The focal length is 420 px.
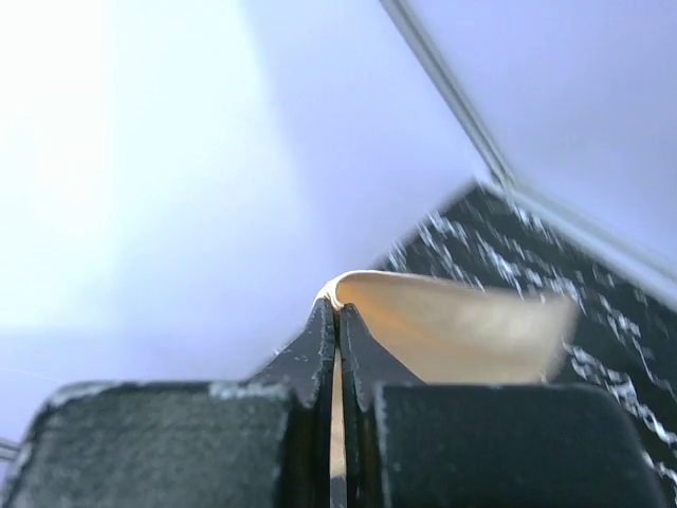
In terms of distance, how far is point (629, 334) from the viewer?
51.7 centimetres

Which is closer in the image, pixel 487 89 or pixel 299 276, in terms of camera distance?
pixel 487 89

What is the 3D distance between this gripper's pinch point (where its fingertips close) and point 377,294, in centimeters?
4.3

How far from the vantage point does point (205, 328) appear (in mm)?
901

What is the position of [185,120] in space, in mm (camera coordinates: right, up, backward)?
(-261, 230, -684)

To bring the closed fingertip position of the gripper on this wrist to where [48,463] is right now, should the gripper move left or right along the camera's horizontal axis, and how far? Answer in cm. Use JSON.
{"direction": "left", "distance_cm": 2.0}

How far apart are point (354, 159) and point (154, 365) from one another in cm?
62.5

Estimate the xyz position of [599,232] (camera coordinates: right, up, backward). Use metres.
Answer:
(0.391, 0.040, -0.627)

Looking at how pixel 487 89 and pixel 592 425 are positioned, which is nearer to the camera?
pixel 592 425

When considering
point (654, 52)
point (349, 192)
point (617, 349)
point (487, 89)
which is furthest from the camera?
point (349, 192)

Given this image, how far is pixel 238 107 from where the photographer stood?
69.7 centimetres

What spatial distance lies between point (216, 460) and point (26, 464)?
1.4 cm

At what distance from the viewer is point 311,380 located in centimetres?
8.0

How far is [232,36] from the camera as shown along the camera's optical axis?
2.113 feet

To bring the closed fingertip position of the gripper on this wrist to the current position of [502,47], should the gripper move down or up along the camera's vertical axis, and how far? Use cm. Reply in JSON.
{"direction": "up", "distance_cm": 28.4}

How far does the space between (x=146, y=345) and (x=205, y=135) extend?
47.0cm

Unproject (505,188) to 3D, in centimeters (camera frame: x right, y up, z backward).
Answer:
(32.2, 13.8, -81.8)

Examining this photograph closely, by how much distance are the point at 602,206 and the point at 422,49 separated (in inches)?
15.30

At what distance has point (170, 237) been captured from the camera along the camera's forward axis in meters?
0.777

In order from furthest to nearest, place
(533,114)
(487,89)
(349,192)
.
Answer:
(349,192)
(487,89)
(533,114)

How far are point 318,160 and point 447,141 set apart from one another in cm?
26.8

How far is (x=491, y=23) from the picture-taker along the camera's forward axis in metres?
0.496

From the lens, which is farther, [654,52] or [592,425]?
[654,52]

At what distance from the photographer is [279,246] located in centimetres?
84.9

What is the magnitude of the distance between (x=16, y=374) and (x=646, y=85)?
3.643 feet

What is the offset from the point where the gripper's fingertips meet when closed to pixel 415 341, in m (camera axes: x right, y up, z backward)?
(0.037, -0.020, -0.050)

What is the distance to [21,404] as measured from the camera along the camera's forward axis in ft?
2.852
